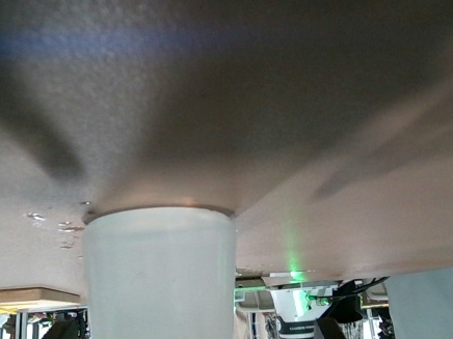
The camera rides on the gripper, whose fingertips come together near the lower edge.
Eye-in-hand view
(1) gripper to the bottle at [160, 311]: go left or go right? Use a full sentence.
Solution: Relative to the gripper, the bottle at [160, 311] is on the left.
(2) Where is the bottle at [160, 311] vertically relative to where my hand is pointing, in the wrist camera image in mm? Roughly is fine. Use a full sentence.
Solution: In end-effector coordinates, the vertical delta from the gripper's pointing axis to the bottle at [160, 311] is 7 millimetres up.
